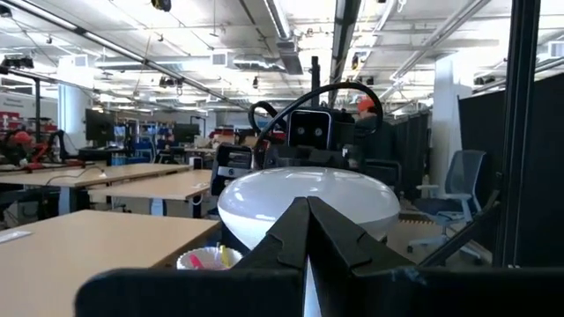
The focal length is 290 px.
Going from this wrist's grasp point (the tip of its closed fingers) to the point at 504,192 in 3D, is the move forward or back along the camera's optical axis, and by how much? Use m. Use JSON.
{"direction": "forward", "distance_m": 0.454}

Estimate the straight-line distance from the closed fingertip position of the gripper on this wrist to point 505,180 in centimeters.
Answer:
62.7

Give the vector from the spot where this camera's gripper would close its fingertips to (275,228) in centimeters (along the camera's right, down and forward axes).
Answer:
(-1.2, -0.1, -3.3)

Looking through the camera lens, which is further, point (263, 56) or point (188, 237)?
point (263, 56)

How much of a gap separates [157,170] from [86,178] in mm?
800

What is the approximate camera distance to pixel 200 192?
2240 millimetres

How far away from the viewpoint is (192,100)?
5815 millimetres

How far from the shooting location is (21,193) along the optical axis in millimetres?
2789

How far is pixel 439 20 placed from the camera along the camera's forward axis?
12.946 feet

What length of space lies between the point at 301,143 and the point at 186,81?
19.168 feet

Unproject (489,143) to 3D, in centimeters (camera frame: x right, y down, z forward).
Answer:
(196.4, -16.1, 269.8)

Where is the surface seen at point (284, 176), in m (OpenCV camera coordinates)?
(0.000, 0.009, 0.172)

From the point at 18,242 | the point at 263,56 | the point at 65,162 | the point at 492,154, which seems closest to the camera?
the point at 18,242

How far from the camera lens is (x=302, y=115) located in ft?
0.975

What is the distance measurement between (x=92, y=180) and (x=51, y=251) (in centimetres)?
163.1

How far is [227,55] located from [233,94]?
0.950 m

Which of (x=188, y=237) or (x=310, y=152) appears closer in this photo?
(x=310, y=152)

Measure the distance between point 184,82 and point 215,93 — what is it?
62.9 centimetres

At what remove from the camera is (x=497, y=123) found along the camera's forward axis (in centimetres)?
261.3

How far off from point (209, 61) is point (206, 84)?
0.645m

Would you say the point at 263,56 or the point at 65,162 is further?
the point at 263,56

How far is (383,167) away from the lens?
272mm

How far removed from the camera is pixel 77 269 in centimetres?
77.6

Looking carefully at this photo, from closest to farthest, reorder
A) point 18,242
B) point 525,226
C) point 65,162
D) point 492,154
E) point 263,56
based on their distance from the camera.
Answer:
point 525,226 < point 18,242 < point 492,154 < point 65,162 < point 263,56

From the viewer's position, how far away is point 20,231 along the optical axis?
1.097 metres

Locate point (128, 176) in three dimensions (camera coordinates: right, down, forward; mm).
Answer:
(-1437, 145, 2624)

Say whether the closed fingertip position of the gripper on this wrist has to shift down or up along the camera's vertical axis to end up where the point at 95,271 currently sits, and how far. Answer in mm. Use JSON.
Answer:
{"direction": "down", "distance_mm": 282}
